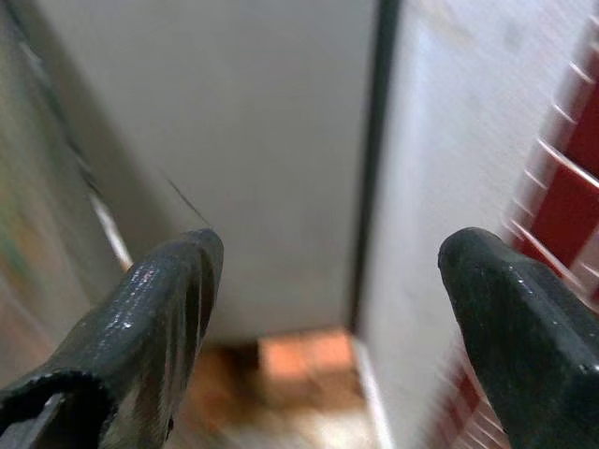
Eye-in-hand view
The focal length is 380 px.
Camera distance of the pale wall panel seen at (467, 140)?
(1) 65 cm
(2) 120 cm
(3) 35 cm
(3) 35 cm
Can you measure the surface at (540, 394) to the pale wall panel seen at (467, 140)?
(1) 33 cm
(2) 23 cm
(1) 33 cm
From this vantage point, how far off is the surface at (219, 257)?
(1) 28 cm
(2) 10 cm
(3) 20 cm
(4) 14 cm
(2) 10 cm
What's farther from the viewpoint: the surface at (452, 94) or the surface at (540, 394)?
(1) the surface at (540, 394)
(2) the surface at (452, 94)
(2) the surface at (452, 94)
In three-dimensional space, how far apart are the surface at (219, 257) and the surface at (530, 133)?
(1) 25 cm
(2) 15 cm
(1) 25 cm
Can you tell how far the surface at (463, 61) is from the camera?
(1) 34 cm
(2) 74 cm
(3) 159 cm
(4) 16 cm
(1) 34 cm
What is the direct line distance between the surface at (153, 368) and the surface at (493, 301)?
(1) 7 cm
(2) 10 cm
(1) 7 cm
